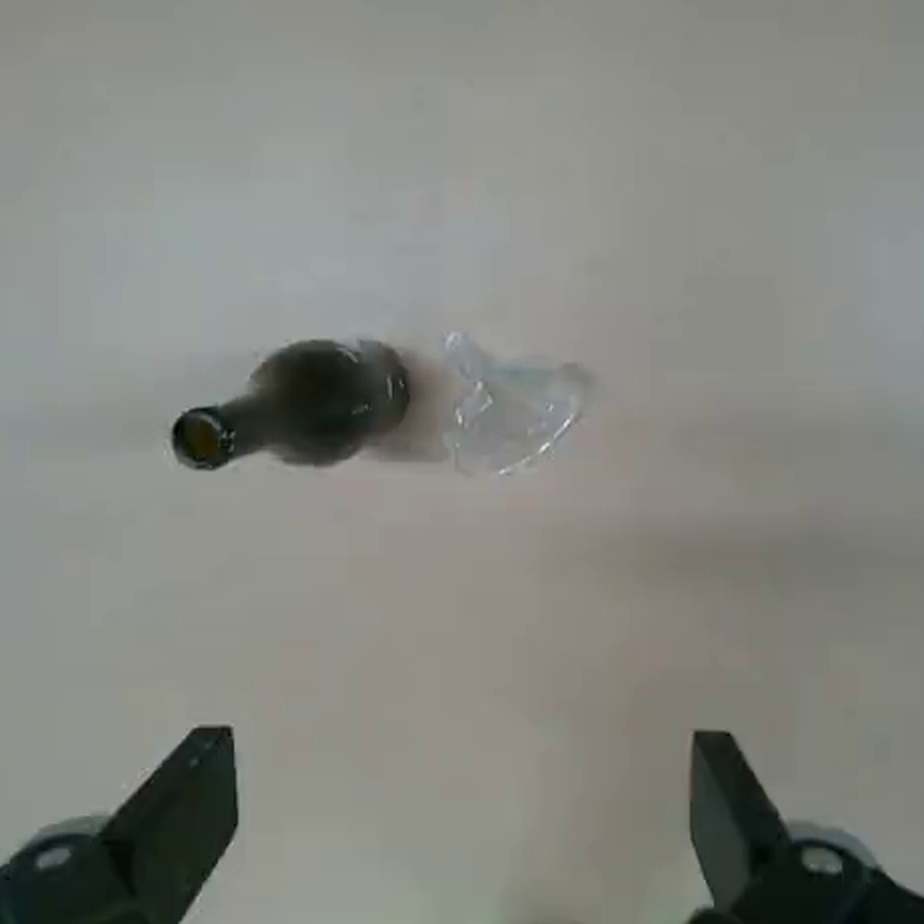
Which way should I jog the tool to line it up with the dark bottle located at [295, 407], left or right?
Hmm, left.
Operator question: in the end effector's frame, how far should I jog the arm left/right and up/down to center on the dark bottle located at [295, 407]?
The gripper should go 12.3 cm to the left and 6.1 cm up.
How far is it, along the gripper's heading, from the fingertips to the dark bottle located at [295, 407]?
Approx. 30.8 cm.
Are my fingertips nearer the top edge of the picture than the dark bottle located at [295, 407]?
No.
